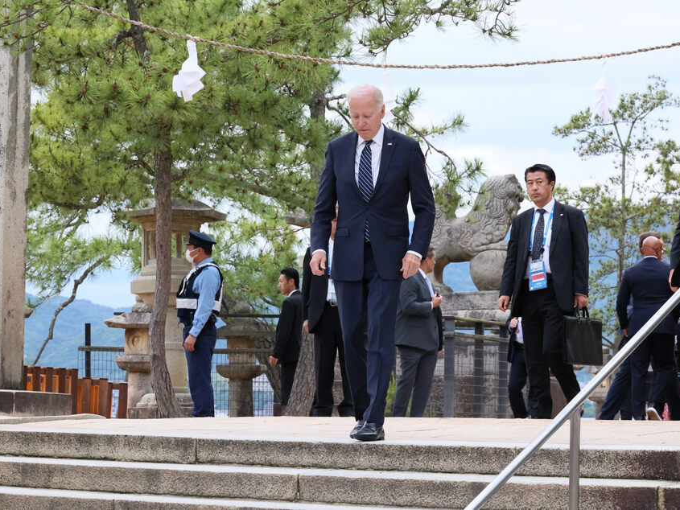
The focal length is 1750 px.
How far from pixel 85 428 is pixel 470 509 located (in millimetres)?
5775

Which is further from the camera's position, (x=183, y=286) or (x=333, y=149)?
(x=183, y=286)

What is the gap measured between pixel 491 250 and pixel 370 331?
1877 cm

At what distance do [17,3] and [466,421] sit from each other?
671 centimetres

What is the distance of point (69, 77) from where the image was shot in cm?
1758

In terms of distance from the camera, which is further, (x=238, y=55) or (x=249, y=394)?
(x=249, y=394)

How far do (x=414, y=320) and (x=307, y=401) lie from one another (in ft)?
24.6

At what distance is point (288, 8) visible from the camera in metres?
17.5

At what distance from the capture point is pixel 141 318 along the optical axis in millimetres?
24981

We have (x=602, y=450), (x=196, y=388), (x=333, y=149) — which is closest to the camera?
(x=602, y=450)

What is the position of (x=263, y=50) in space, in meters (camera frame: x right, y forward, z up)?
(-0.74, 17.02, 1.99)

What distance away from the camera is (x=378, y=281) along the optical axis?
8612mm

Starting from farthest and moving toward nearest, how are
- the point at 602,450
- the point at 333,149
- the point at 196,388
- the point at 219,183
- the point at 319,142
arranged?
1. the point at 219,183
2. the point at 319,142
3. the point at 196,388
4. the point at 333,149
5. the point at 602,450

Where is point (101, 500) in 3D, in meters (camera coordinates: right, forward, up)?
(-1.12, 8.21, -1.15)

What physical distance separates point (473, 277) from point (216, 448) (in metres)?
19.0

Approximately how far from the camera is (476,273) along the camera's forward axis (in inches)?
1069

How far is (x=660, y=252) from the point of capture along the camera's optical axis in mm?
14989

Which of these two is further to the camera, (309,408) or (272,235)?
(272,235)

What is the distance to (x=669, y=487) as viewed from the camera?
6.69 m

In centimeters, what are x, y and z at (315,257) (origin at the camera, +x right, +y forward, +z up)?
(-12, 857, -1)

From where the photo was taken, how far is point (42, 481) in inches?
355

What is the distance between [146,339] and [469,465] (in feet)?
58.7

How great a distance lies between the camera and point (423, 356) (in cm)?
1475
